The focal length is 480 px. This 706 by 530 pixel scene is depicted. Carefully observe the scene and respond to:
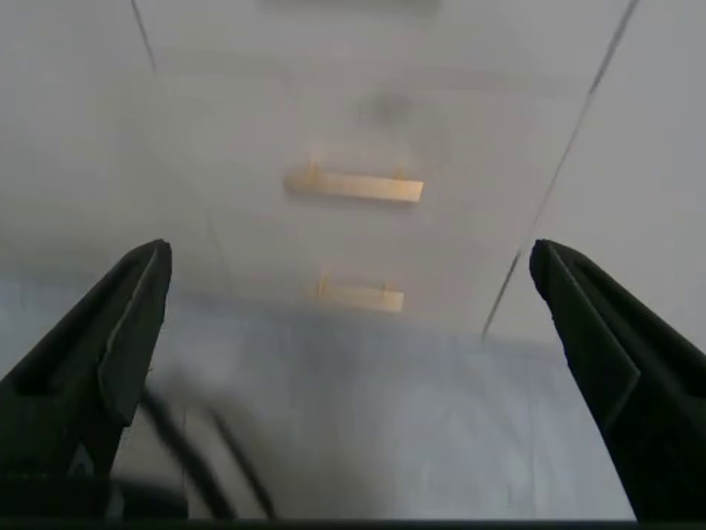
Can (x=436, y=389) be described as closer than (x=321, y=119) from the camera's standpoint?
No

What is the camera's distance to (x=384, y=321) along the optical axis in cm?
85.8

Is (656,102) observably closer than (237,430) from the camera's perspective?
Yes

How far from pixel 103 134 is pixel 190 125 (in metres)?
0.124

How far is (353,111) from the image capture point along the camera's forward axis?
491mm

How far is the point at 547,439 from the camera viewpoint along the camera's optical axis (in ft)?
2.480

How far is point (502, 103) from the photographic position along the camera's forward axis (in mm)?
463

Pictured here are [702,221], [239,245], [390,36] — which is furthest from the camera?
[239,245]

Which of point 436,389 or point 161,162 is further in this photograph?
point 436,389

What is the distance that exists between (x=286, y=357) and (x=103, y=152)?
0.440m

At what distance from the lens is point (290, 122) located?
51.4 cm

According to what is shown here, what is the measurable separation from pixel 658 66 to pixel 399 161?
0.244m

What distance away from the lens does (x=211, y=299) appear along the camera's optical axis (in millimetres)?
893

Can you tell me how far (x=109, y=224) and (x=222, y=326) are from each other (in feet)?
0.874

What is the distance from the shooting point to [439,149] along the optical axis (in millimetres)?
519

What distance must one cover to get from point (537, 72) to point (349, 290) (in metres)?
0.429

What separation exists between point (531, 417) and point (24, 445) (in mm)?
812

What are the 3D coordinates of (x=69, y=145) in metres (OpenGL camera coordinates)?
(-0.366, 0.155, -0.589)

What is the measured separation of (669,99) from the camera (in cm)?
44.0

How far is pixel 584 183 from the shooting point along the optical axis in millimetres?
533

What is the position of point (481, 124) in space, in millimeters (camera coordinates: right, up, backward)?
(128, 140, -486)

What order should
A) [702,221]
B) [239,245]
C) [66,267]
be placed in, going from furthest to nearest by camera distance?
[66,267] > [239,245] > [702,221]

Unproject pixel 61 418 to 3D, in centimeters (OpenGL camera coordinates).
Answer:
(-4.5, -2.4, -7.0)
